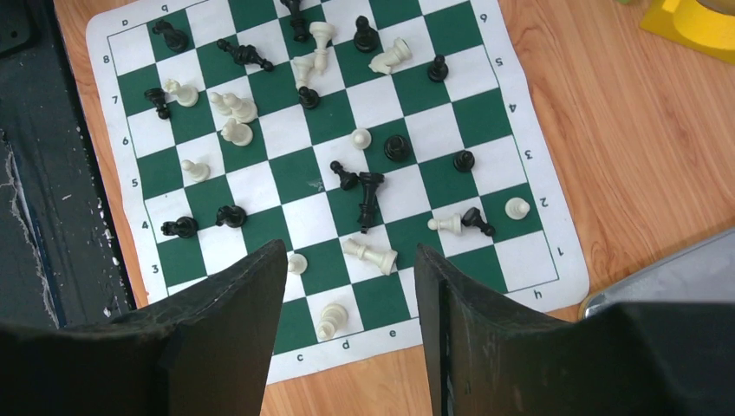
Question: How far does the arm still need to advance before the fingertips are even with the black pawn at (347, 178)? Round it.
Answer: Roughly 0.11 meters

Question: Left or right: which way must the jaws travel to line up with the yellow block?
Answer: Right

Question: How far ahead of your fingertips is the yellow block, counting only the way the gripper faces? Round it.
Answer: Roughly 0.18 meters

